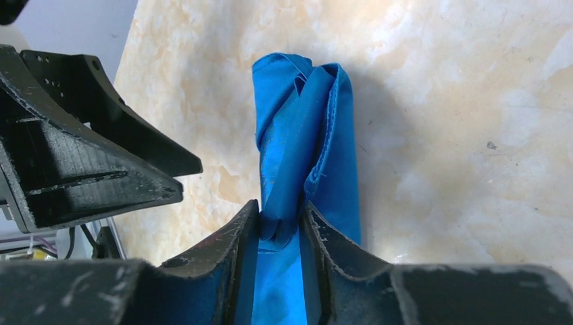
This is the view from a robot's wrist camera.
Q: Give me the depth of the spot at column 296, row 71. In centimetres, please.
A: ~17.9 cm
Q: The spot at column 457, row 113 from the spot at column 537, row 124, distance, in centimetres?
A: ~3.2 cm
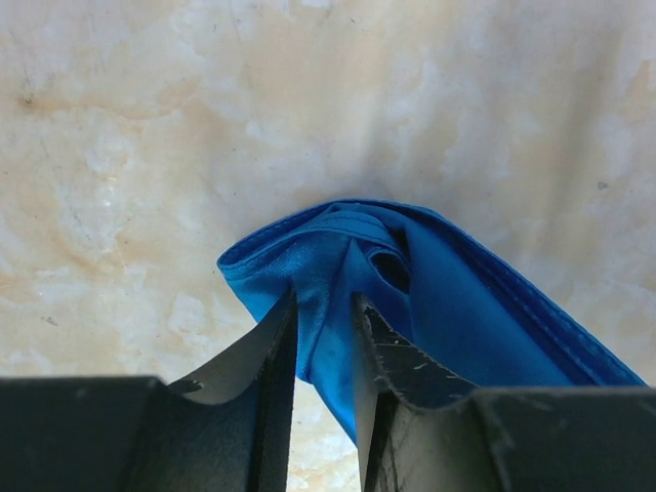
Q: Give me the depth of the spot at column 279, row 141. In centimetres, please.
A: ~16.1 cm
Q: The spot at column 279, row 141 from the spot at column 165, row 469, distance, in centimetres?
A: ~13.2 cm
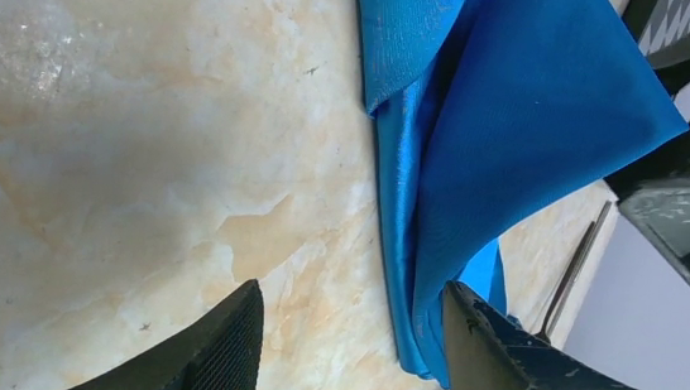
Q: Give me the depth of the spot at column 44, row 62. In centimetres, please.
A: ~10.9 cm
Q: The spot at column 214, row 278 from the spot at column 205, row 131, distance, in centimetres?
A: ~4.7 cm
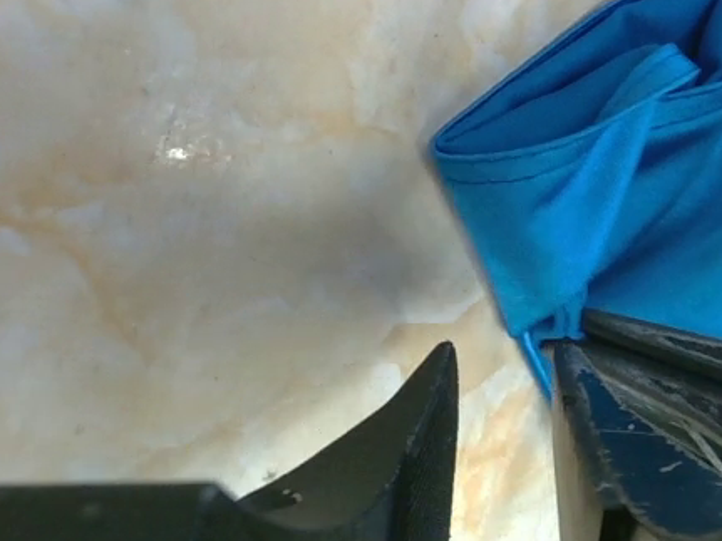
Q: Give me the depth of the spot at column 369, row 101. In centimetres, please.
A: ~13.1 cm
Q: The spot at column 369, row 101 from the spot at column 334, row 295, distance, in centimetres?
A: ~3.7 cm
